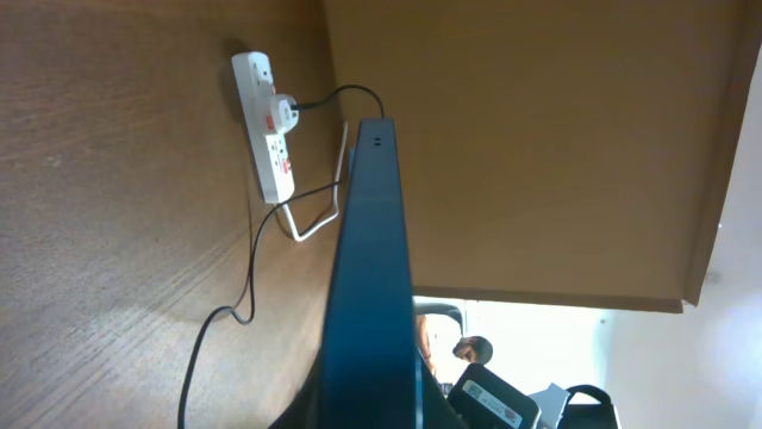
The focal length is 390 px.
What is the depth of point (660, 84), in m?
0.74
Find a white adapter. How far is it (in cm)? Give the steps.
Position in the image: (270, 117)
Endpoints: (257, 53), (289, 197)
Size in the image = √((289 - 257)² + (197 - 53)²) = 148 px
Actual size ≈ 20.4 cm
Depth = focal length × actual size / size in the image = 390 × 20.4 / 148 = 53.8 cm
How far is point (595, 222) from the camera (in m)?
0.87
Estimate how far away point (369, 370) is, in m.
0.07
